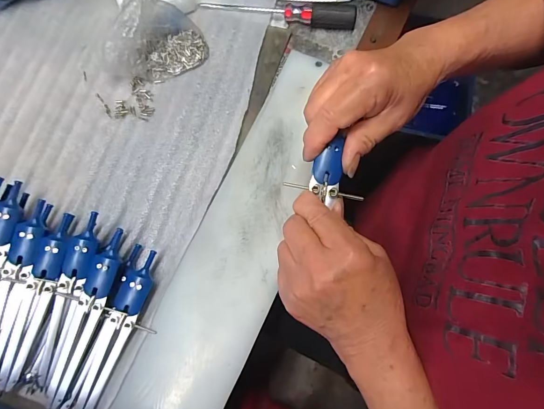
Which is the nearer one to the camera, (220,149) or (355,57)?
(355,57)

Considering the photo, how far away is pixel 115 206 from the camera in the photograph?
320 millimetres

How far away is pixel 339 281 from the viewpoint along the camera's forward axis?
0.185 m

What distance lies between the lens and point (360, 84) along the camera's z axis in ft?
0.657

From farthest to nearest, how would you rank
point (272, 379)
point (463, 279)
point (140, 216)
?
1. point (272, 379)
2. point (140, 216)
3. point (463, 279)

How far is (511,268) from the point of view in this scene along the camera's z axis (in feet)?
0.550

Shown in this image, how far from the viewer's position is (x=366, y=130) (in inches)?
8.82

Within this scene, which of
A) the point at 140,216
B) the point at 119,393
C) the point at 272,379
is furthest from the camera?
the point at 272,379

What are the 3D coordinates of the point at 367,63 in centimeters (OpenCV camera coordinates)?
(6.1, -8.9, 20.2)

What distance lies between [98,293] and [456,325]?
26.7 cm

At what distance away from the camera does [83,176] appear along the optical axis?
329mm

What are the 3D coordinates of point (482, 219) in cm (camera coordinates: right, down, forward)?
(12.6, 0.9, 18.8)

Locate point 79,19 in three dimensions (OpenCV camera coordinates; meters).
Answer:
(-0.221, -0.212, 0.377)

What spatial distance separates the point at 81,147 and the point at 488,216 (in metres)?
0.364

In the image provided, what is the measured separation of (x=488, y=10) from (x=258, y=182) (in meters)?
0.231

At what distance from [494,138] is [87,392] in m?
0.364

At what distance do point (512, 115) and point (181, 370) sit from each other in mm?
313

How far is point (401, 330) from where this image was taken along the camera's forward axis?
0.198m

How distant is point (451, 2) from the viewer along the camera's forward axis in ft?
3.979

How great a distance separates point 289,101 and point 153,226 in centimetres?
18.7

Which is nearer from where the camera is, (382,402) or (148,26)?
(382,402)

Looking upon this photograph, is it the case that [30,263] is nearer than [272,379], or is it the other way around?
[30,263]

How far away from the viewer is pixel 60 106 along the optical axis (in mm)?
350
